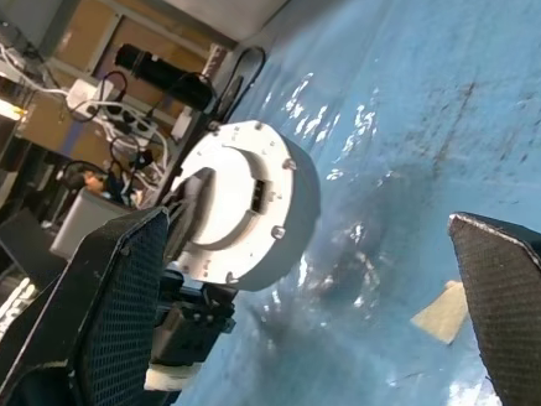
Prompt: At what distance from the camera does the point at <274, 193> appear?
Response: 24.1 centimetres

Prompt: Camera-to-point at <219, 389> range?
Response: 39.9 centimetres

Prompt: Now determine: the point at <407, 329> or the point at <95, 393>, which is farther from the camera?
Response: the point at <407, 329>

Prompt: What's the distance between the point at <274, 193> and the point at <95, 393>?
Response: 17.9 centimetres

Prompt: Depth check: which is nearer the camera, the point at <41, 302> or the point at <467, 105>?
Response: the point at <41, 302>

Prompt: Find the distance between the point at <185, 383> and the camera.
Response: 29.6 centimetres

Prompt: Estimate the distance that separates the point at <41, 302> and the point at <219, 389>.
Response: 35.9 centimetres

Prompt: I'm wondering how far the point at <185, 383> is from the point at <407, 329>.
Response: 13.8 centimetres

